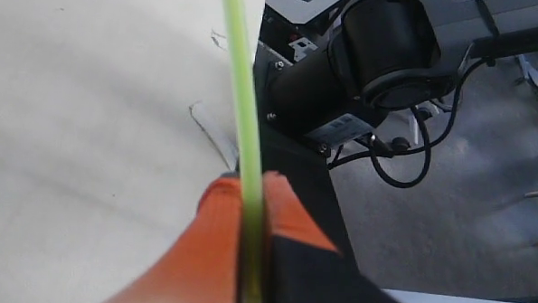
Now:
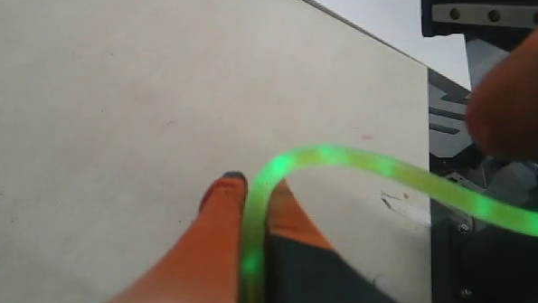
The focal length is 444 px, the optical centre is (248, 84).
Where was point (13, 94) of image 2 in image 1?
out of view
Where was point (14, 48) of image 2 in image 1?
out of view
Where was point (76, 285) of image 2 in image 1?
out of view
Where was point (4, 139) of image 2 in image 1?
out of view
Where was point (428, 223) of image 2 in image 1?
[251, 61]
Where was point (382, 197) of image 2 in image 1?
[212, 35]
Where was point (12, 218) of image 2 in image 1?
out of view
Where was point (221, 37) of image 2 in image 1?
out of view
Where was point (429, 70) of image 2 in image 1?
out of view
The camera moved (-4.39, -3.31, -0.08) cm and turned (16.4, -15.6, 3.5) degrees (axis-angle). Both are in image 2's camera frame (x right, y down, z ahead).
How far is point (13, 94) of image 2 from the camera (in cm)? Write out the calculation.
Match in image 1: out of view, so can't triangulate
Depth by eye ≈ 36.3 cm
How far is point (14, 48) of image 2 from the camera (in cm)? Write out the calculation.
Match in image 1: out of view, so can't triangulate
Depth by eye ≈ 39.1 cm
